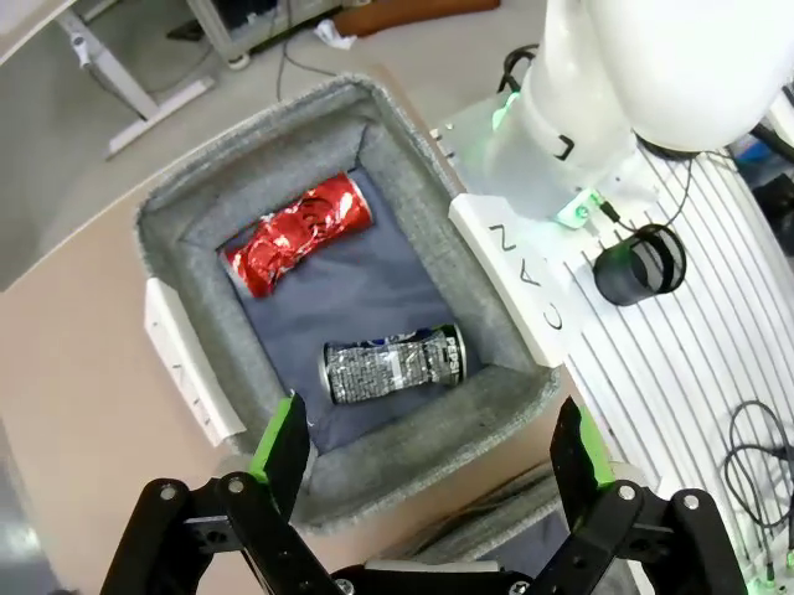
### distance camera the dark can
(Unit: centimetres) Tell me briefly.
The depth of the dark can is 34.1 centimetres.

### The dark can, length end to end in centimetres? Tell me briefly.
From one end to the other, the dark can is roughly 11.6 centimetres.

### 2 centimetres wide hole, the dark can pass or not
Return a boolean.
False

